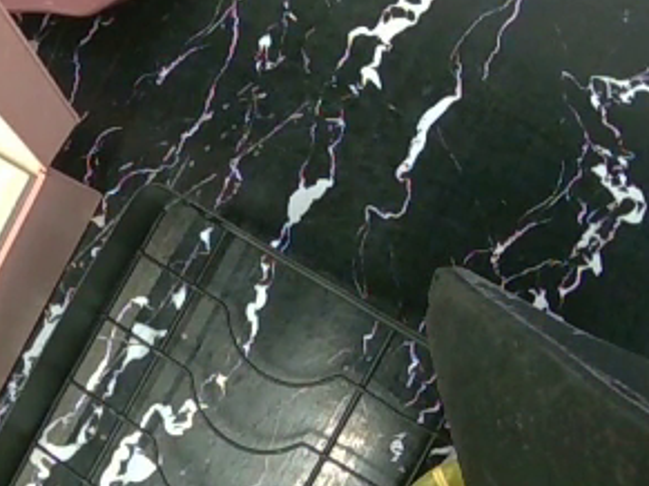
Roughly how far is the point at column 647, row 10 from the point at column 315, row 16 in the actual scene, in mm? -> 157
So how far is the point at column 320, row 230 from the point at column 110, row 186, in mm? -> 112
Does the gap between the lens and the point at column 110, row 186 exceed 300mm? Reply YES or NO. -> YES
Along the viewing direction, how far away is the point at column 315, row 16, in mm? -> 447
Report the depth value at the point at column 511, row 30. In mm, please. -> 437
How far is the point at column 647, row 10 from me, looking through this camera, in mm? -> 432
